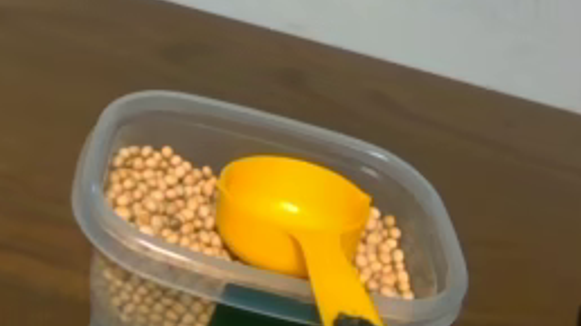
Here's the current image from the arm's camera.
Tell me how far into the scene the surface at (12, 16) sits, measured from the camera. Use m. The depth is 0.496 metres.
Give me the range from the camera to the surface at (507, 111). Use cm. Its depth is about 66.3 centimetres.
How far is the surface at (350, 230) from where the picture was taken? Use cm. 30.3 centimetres.
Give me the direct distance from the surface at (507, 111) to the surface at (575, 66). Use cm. The distance is about 8.0 centimetres.
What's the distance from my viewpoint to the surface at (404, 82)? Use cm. About 63.5 centimetres.
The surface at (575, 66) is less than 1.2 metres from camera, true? yes
